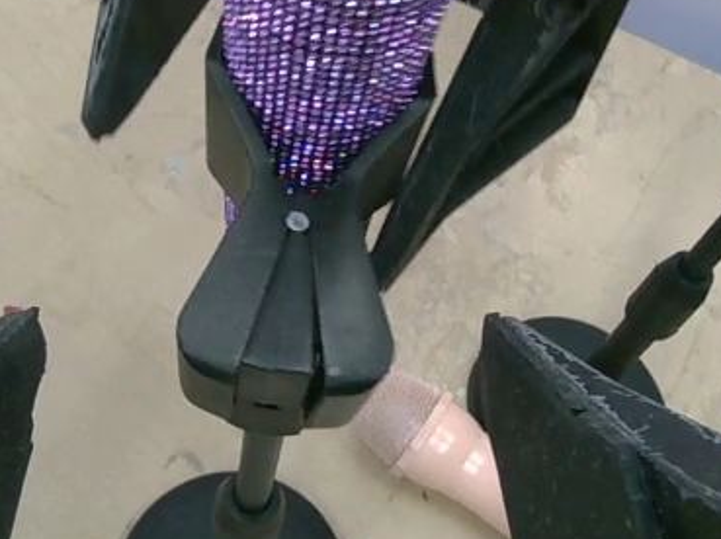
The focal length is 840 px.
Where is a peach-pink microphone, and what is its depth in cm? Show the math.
Position in the image: (434, 438)
Edge pixels: (423, 490), (466, 413)
Size in the image = sqrt((466 - 423)^2 + (490 - 413)^2) = 88 px
True size ≈ 4.3 cm
Distance = focal length * true size / size in the image = 840 * 4.3 / 88 = 41.0 cm
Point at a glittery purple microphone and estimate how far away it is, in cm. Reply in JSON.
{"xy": [327, 14], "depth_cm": 13.7}
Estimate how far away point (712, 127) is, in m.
0.62
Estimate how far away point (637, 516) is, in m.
0.08
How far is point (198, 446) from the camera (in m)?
0.43
